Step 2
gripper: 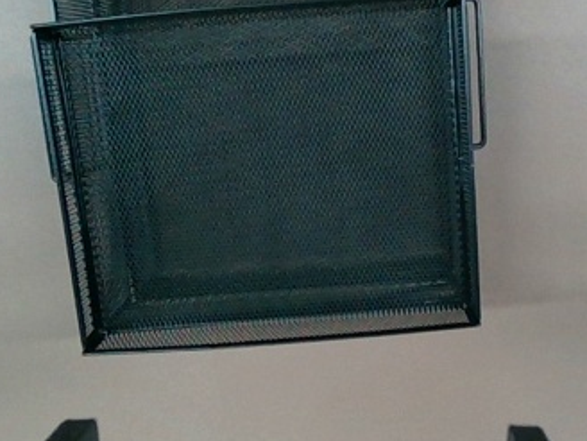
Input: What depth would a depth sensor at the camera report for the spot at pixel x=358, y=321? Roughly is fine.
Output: Estimated at 431 millimetres.
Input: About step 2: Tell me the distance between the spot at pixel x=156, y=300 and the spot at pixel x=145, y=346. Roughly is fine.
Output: They're about 93 millimetres apart.
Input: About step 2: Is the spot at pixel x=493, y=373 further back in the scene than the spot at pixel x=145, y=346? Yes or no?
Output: yes
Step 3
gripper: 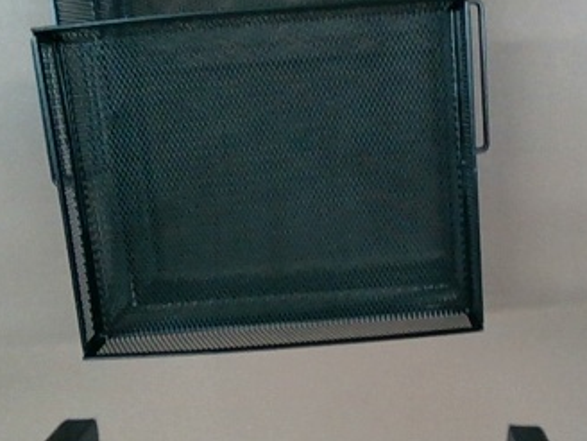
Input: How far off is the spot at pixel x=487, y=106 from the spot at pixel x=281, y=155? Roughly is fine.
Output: Roughly 166 millimetres in a straight line.
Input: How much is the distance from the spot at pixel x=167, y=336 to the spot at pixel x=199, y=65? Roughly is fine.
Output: Close to 209 millimetres.
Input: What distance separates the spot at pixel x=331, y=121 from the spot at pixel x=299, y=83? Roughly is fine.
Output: That's roughly 38 millimetres.
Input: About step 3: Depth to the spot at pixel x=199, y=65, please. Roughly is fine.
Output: It's 531 millimetres away.
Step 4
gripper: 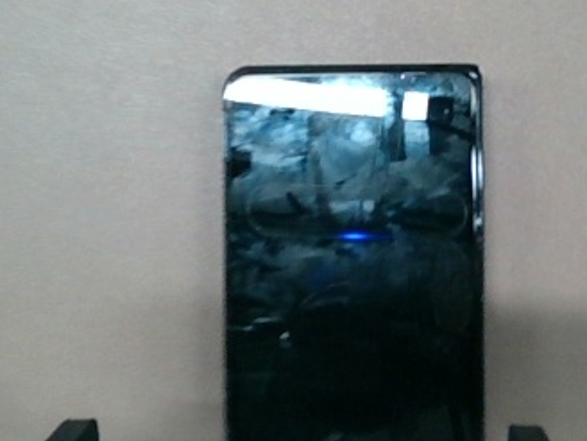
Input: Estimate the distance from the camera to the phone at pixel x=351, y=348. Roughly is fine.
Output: That's 193 millimetres.
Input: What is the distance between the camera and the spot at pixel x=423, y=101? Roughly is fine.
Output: 188 millimetres or so.
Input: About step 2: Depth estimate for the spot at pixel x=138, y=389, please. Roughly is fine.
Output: Roughly 612 millimetres.
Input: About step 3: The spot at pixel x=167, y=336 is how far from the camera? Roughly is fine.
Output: About 445 millimetres from the camera.
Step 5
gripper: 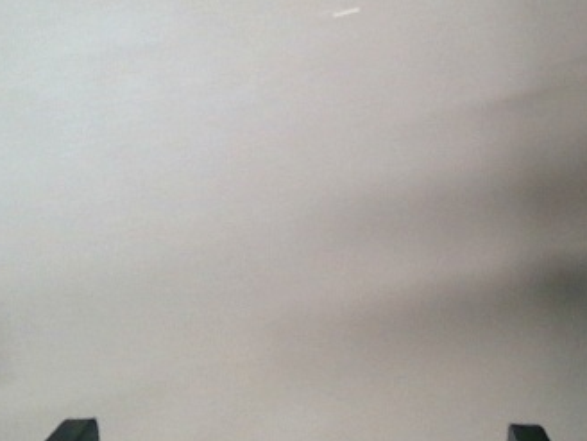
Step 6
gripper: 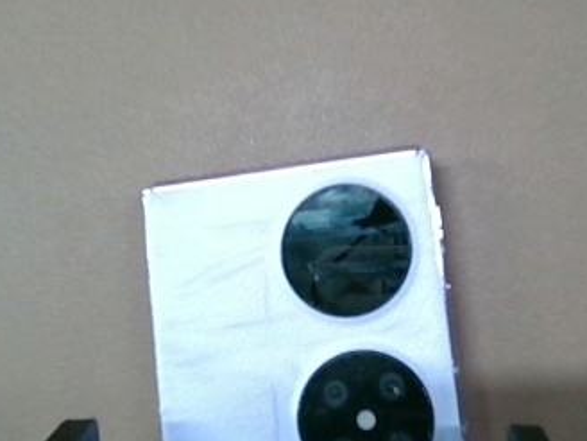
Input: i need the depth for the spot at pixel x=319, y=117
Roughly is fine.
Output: Depth: 191 millimetres.
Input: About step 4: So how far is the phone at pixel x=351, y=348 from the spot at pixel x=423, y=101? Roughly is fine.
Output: Straight line: 71 millimetres.
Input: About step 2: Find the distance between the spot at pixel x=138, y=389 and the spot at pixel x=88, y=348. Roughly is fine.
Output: 179 millimetres or so.
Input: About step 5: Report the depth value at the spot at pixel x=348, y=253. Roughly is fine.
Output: Depth: 391 millimetres.
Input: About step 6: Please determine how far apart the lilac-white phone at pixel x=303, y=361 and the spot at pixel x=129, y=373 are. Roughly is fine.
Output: I get 57 millimetres.
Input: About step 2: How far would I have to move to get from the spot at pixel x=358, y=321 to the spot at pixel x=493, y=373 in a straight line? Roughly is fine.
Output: They're about 211 millimetres apart.
